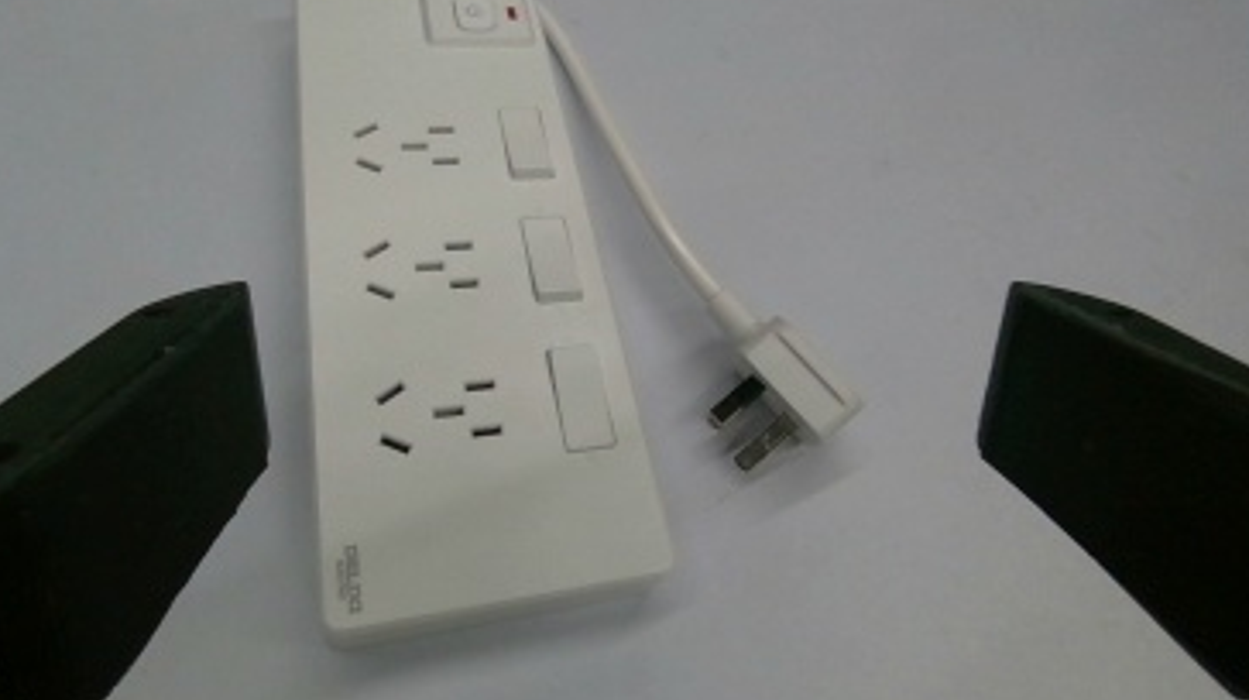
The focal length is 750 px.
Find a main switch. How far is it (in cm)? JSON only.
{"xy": [478, 18], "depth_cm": 25.9}
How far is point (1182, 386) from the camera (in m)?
0.069
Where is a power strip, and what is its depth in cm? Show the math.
Pixel: (471, 355)
Edge pixels: (310, 312), (596, 253)
Apparent size = sqrt((596 - 310)^2 + (312 - 253)^2) = 292 px
True size ≈ 8.2 cm
Distance = focal length * true size / apparent size = 750 * 8.2 / 292 = 21.1 cm
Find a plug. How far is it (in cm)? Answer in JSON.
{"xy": [780, 396], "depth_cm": 20.8}
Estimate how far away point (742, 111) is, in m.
0.300
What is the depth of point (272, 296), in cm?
22.3
